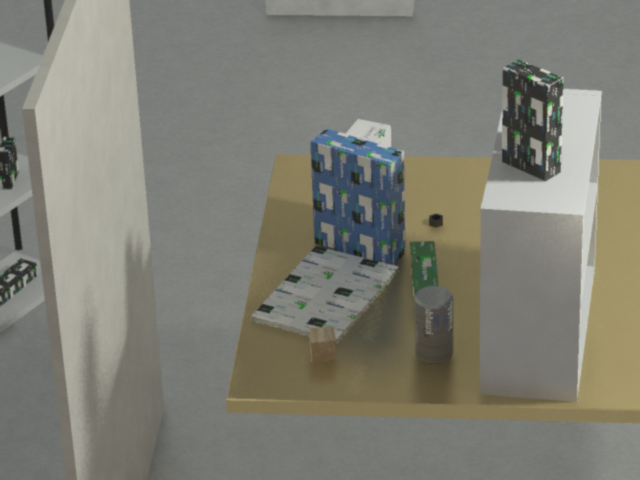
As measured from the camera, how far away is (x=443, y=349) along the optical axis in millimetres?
3956

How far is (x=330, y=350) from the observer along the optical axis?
397.7 cm

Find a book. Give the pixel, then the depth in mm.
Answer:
(325, 293), 4146 mm

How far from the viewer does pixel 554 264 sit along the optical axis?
3.730 meters

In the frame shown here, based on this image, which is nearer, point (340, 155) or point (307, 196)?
point (340, 155)

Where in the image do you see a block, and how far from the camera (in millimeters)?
(322, 344), 3969 millimeters

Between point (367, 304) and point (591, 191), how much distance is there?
1.448 ft

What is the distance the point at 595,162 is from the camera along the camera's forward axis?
4.063m

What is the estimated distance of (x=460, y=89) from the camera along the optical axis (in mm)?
6078

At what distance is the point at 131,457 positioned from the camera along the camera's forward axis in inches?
179.65

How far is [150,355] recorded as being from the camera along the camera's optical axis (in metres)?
4.767

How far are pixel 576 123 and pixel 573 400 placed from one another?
46.5 cm

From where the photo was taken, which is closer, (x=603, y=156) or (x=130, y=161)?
(x=130, y=161)

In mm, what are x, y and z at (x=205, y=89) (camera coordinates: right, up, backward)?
(-301, 396, -6124)

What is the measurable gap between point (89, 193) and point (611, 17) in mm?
2659

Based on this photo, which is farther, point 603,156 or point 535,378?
point 603,156

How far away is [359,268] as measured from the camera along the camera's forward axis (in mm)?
4210

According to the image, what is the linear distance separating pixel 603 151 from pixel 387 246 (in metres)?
1.704

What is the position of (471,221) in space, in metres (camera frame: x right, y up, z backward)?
(0.283, 0.035, -4.350)
